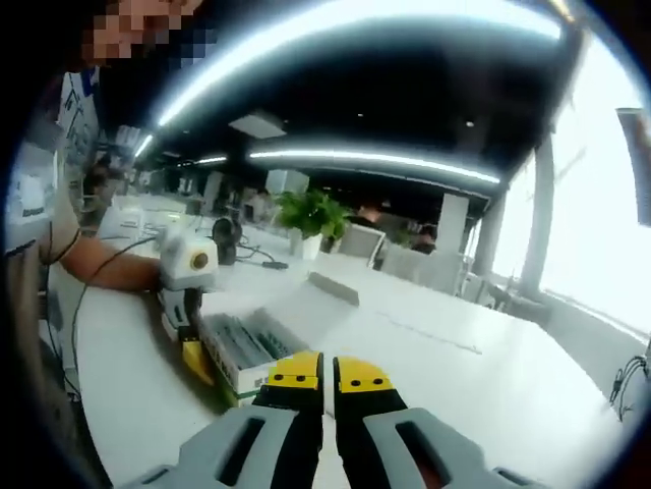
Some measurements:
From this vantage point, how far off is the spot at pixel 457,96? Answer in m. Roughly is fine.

It's 1.73 m away.

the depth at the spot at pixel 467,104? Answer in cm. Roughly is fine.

178 cm, roughly.

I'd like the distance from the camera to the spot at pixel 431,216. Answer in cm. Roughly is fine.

Approximately 447 cm.

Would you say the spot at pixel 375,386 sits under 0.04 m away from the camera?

nope

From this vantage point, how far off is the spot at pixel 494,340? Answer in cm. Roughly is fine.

The camera is 45 cm from the spot at pixel 494,340.

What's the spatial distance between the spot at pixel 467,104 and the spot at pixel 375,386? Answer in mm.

Straight line: 2959 mm.

